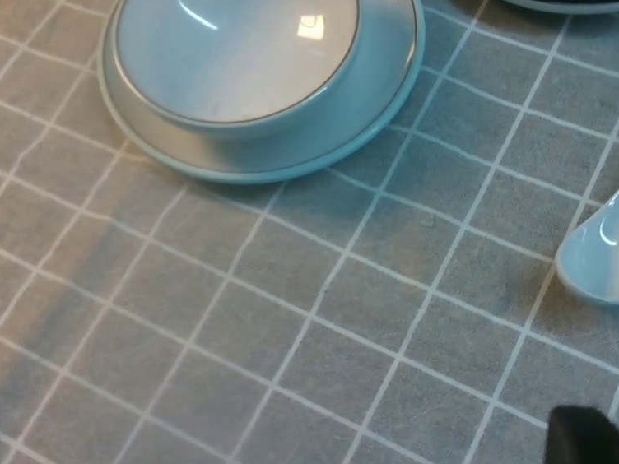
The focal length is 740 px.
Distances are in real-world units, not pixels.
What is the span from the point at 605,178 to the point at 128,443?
0.884ft

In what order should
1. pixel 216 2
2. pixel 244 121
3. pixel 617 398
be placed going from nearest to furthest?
1. pixel 617 398
2. pixel 244 121
3. pixel 216 2

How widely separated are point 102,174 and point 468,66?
8.34 inches

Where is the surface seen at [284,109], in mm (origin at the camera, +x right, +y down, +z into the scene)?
(-12, -60, 367)

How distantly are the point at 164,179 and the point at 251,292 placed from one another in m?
0.09

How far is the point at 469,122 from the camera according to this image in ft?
1.32

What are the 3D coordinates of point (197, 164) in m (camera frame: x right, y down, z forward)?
(-0.058, -0.035, 0.397)

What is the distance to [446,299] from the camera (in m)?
0.36

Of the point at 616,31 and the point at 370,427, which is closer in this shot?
the point at 370,427

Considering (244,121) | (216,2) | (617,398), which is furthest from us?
(216,2)

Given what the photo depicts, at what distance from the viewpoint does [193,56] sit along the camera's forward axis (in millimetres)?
387

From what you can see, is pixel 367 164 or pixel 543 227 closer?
pixel 543 227

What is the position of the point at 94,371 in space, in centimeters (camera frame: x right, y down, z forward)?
(-10.5, 6.9, 37.3)

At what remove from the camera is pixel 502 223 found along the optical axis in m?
0.37

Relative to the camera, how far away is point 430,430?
336mm

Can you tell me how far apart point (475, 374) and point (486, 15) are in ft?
0.70

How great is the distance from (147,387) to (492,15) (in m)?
0.28

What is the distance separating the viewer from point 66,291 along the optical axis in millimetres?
394

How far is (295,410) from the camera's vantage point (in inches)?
13.76

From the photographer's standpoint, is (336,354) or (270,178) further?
(270,178)

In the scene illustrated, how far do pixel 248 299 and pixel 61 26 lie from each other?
221mm

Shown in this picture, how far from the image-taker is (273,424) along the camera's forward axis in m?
0.35

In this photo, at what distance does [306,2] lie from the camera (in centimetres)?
38.8
